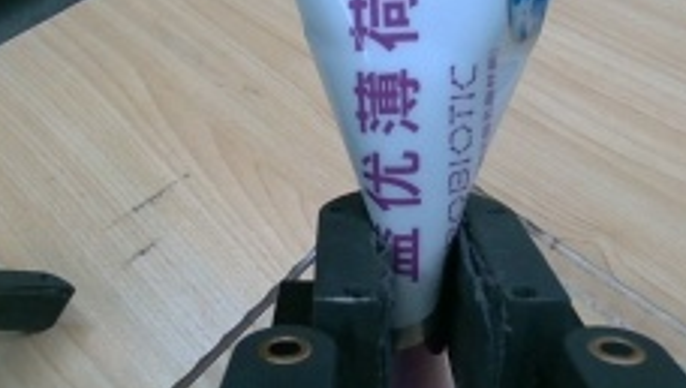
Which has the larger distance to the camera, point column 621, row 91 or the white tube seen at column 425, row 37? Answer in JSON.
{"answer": "point column 621, row 91"}

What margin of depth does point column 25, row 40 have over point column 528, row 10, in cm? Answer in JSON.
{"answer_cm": 28.1}

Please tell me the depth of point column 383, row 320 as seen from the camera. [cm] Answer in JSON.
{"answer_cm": 7.6}

